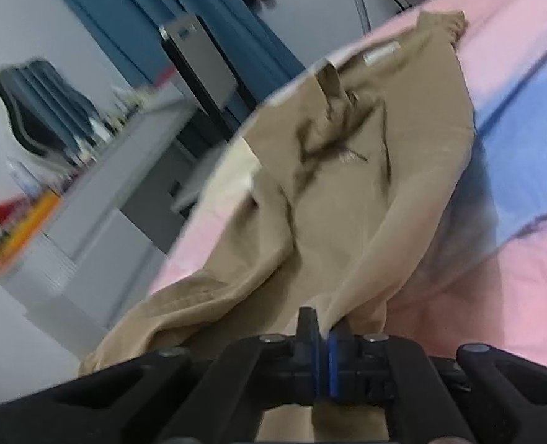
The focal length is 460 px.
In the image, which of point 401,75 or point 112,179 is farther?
point 112,179

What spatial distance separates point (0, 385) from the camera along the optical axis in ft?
4.05

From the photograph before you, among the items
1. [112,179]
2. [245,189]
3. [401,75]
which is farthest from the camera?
[112,179]

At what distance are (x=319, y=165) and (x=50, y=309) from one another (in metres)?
1.10

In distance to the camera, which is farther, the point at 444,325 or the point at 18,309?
the point at 18,309

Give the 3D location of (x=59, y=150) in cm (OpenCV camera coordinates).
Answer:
(-84.2, -27.0, 165.7)

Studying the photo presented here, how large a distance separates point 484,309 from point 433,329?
0.03 meters

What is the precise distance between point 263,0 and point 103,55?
0.82 m

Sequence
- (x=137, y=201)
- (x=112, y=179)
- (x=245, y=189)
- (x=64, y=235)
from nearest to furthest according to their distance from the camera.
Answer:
(x=245, y=189) < (x=64, y=235) < (x=112, y=179) < (x=137, y=201)

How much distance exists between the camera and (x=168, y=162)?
212.2 cm

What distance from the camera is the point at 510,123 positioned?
343mm

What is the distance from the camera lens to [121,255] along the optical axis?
1342mm

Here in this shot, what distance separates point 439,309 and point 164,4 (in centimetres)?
190.8

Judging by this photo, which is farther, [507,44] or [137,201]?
[137,201]

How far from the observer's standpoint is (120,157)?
1.46 metres

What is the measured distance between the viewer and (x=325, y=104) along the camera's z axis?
0.49 metres

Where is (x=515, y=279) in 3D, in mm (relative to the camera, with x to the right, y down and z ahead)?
(142, 35, 244)

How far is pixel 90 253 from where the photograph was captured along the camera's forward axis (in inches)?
49.94

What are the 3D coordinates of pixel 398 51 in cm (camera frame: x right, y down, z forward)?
(14.8, -20.5, 51.3)

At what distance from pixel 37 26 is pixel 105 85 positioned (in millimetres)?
438

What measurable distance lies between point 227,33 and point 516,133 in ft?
5.38

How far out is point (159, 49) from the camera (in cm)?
194.8

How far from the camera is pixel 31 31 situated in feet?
5.59
